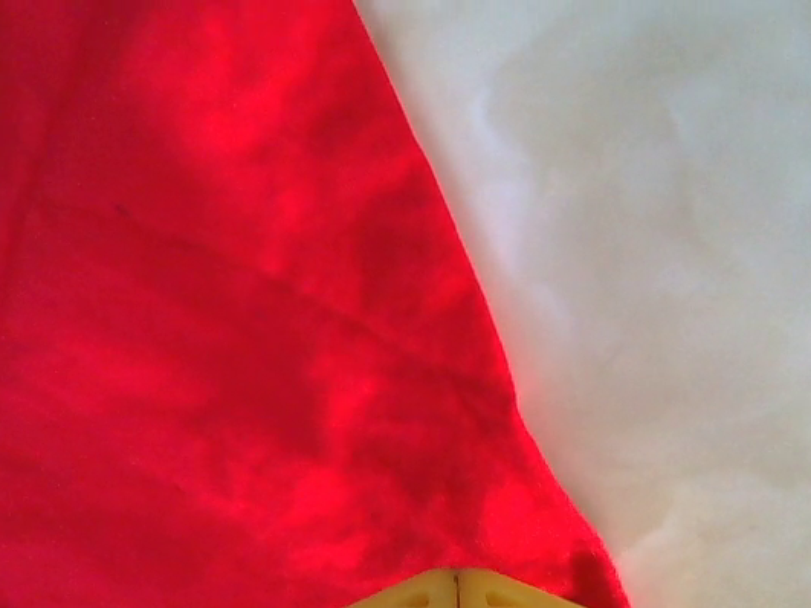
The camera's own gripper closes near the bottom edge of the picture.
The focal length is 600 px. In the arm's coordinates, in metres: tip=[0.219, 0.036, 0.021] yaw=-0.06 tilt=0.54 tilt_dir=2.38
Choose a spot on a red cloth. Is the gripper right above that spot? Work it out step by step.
Red cloth: pixel (242, 419)
Going straight down, the gripper lands at: (481, 571)
Error right in the image ≈ -0.050 m
Error up in the image ≈ 0.023 m
Image right, in the arm's axes = (cos(yaw), sin(yaw)) = (cos(-0.06), sin(-0.06)) = (0.998, -0.060)
Image up, in the arm's axes = (-sin(yaw), cos(yaw)) = (0.060, 0.998)
Move = error right × image right + error up × image up = -0.050 × (0.998, -0.060) + 0.023 × (0.060, 0.998) = (-0.049, 0.026) m
New position = tip + move = (0.219, 0.036) + (-0.049, 0.026) = (0.170, 0.062) m
Distance to move = √((-0.049)² + 0.026²) = 0.055 m
Lined up (within 0.02 m)? 0.055 ≥ 0.02, so no
